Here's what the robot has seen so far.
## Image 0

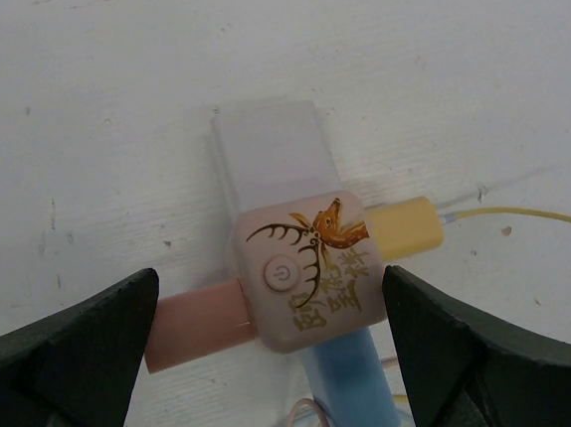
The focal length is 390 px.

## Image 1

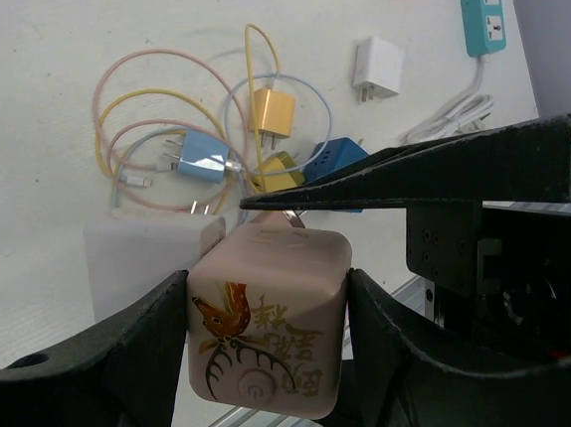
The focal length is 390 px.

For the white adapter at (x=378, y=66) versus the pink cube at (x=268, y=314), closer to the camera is the pink cube.
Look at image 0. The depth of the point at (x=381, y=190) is 8.9 inches.
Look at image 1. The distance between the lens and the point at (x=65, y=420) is 2.3 inches.
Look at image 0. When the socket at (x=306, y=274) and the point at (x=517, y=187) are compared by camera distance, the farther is the point at (x=517, y=187).
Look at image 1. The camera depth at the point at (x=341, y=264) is 5.5 inches.
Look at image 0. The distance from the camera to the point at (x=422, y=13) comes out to 8.9 inches.
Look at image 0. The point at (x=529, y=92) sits 9.0 inches from the camera.
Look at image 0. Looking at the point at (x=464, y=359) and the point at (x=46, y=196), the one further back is the point at (x=46, y=196).
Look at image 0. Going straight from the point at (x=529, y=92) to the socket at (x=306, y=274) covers 7.4 inches.
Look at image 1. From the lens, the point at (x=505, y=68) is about 24.0 inches away.
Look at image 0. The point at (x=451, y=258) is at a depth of 8.9 inches.
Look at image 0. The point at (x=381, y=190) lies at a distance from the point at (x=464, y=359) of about 6.0 inches.
